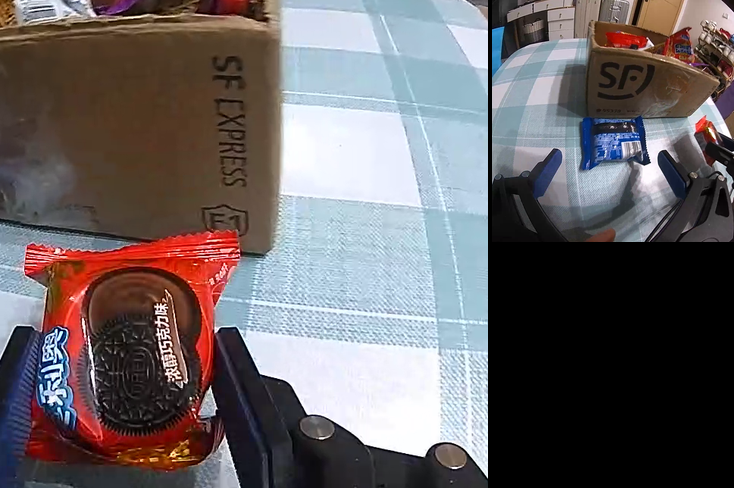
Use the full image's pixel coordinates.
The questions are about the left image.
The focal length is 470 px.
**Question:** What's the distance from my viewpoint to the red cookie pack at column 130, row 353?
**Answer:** 4.2 in

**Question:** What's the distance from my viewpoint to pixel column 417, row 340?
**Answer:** 7.3 in

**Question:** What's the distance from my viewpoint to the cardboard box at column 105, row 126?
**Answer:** 6.3 in

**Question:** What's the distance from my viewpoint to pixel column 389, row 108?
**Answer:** 11.3 in

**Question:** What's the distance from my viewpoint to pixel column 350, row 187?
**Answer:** 9.5 in

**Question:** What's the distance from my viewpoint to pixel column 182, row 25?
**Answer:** 5.0 in

